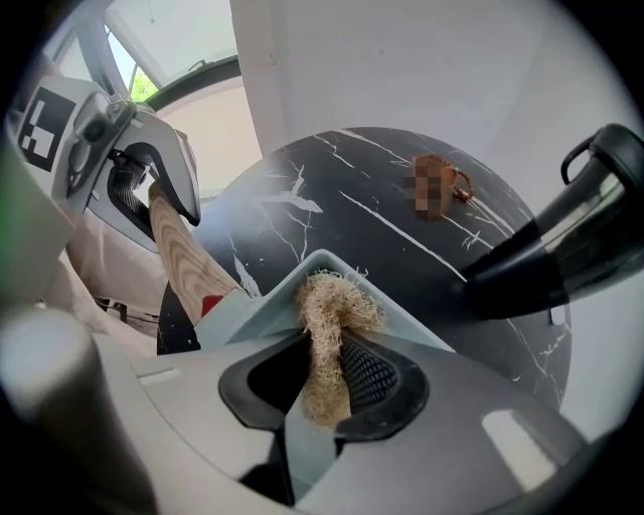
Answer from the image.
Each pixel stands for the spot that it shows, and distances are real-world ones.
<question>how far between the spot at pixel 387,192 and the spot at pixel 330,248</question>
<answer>113 millimeters</answer>
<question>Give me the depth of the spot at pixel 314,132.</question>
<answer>461 millimeters</answer>
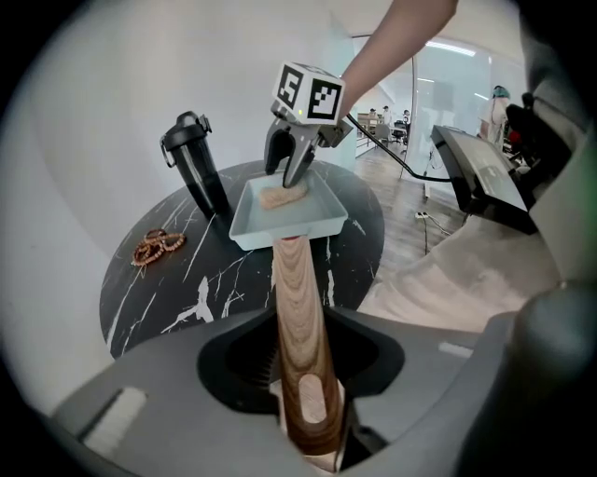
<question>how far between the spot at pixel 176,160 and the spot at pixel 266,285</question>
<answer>285 millimeters</answer>
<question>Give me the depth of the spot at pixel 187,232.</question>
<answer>260 millimeters</answer>
